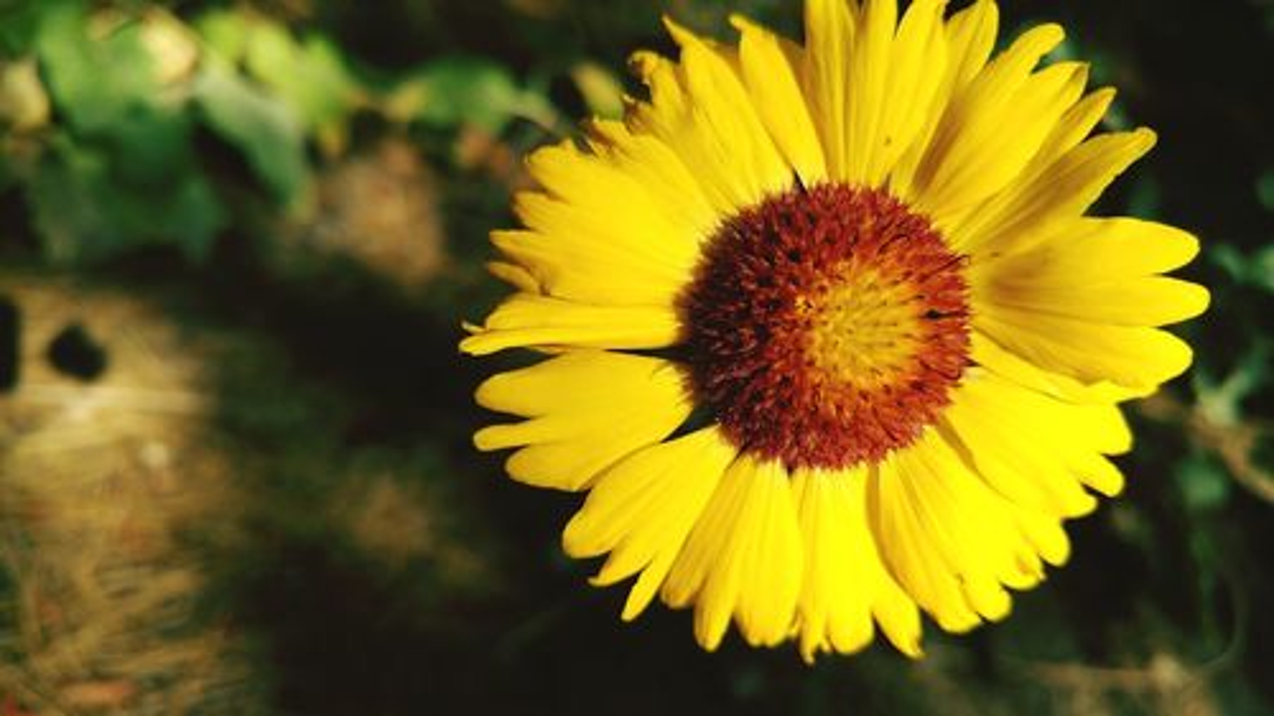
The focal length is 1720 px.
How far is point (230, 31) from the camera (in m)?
0.204
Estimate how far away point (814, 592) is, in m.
0.158
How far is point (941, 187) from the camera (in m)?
0.156
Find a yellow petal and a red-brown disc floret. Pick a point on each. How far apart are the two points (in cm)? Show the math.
Yellow petal: at (1096, 299), depth ≈ 15.2 cm
Red-brown disc floret: at (826, 327), depth ≈ 15.9 cm
Difference across the image ≈ 2.3 cm
Depth difference = 15.9 - 15.2 = 0.7 cm
Total distance = sqrt(difference across the image^2 + depth difference^2) = sqrt(2.3^2 + 0.7^2) = 2.4 cm
